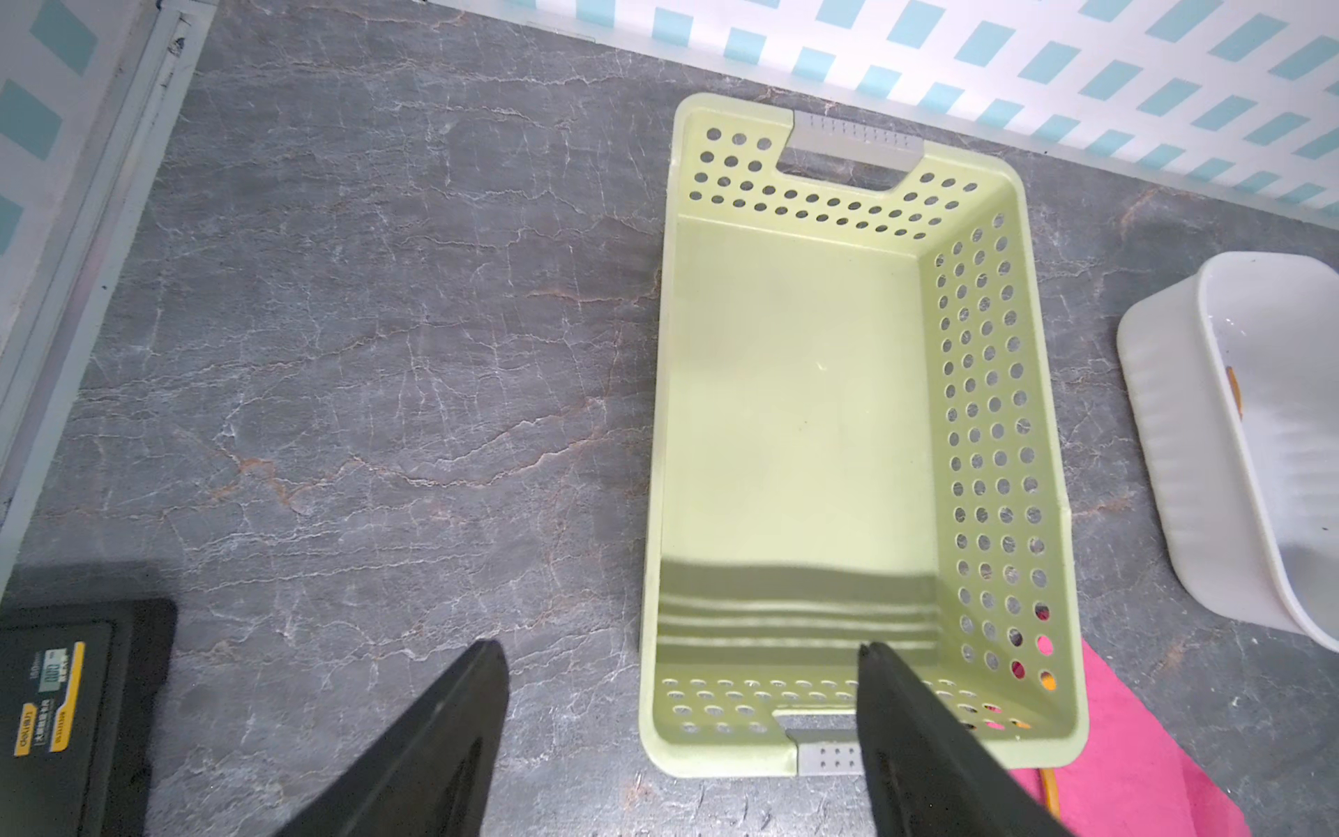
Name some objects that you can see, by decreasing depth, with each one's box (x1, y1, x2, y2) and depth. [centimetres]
green plastic basket: [640, 94, 1088, 776], 31.0 cm
pink cloth: [1013, 642, 1250, 837], 29.9 cm

